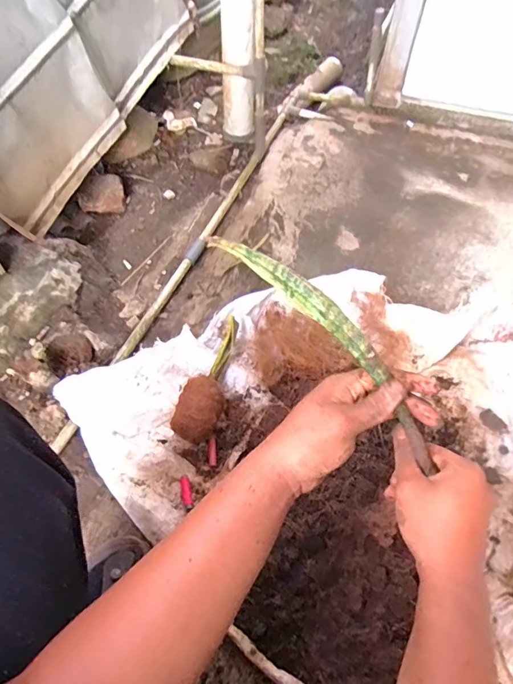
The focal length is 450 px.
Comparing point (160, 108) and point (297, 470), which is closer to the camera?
point (297, 470)

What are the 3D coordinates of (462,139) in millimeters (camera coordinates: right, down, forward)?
(614, -603, 1349)

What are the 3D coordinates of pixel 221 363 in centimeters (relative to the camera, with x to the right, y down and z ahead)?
(-6.6, 4.1, 85.9)

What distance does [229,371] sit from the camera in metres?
0.882

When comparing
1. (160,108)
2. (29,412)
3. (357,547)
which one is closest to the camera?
(357,547)

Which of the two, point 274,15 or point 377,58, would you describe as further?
point 274,15

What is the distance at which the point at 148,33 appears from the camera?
109.3 centimetres

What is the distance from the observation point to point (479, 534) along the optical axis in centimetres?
36.0

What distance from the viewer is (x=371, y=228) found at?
1.117 metres

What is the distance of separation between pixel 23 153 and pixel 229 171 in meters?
0.517

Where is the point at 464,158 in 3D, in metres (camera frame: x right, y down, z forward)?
(0.593, -0.521, 1.289)

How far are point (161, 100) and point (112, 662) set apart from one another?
1.421 m

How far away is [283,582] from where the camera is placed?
67.4cm

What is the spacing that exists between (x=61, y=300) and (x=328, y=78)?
4.013 ft

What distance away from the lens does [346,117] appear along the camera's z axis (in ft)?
4.506

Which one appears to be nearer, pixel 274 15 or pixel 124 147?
pixel 124 147

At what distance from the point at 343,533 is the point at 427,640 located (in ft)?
1.141

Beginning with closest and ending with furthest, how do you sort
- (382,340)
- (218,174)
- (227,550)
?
1. (227,550)
2. (382,340)
3. (218,174)

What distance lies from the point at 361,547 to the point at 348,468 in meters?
0.129

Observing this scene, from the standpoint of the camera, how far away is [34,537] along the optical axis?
39.9 centimetres

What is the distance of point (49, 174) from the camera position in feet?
3.128

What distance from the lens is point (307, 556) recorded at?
2.228 feet

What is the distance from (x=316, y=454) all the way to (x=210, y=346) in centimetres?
57.6
